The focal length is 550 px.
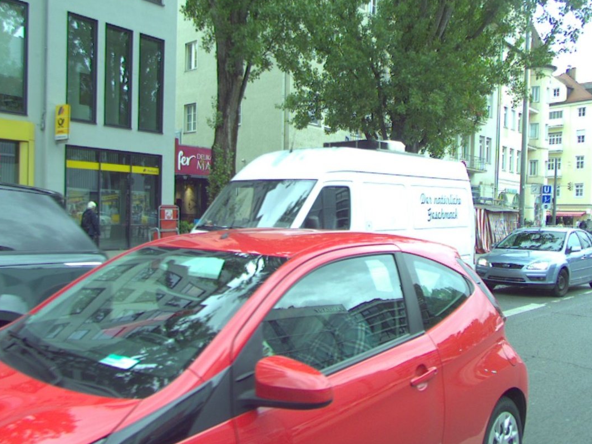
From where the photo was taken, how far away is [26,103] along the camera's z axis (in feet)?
54.9

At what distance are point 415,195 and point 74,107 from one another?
15647 mm

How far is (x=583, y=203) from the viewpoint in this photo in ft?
266

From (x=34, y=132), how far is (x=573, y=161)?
80.3m

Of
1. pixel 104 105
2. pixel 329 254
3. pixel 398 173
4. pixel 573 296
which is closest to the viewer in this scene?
pixel 329 254

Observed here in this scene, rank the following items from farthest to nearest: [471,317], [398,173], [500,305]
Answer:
[500,305] > [471,317] > [398,173]

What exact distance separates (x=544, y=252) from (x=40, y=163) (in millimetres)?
14646

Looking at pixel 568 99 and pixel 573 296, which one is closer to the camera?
pixel 573 296

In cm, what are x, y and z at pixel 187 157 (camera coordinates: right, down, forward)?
(-476, -272, 2375)

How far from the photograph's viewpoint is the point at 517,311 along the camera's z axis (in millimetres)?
10147

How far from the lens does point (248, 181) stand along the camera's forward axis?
752cm

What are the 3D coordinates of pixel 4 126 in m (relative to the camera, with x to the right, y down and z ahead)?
(-9.03, -2.86, 16.13)

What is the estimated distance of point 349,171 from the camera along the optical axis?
7.04 m

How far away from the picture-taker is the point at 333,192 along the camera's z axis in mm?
7298

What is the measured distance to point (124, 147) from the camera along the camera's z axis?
19428 millimetres

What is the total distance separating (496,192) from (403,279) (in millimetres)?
47522

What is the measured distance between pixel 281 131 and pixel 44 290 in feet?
88.7

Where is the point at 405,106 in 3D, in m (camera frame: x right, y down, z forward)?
(3.14, -3.24, 16.70)

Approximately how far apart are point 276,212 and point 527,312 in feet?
16.0

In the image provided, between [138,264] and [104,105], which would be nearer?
[138,264]

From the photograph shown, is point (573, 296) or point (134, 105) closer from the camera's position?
point (573, 296)

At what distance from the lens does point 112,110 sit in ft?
69.0

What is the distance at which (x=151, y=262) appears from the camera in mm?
2941
